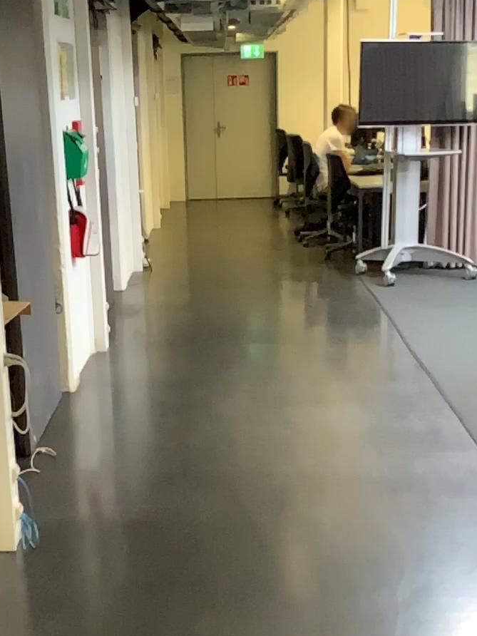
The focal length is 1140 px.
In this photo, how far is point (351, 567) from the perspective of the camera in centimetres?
382

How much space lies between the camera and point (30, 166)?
4981 mm

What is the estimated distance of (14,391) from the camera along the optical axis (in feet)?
14.0

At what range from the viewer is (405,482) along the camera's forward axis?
4.62 metres

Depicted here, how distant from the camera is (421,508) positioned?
4332 mm

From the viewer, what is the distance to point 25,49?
16.2 feet

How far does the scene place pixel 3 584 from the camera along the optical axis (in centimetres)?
371

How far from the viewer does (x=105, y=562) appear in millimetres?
3906
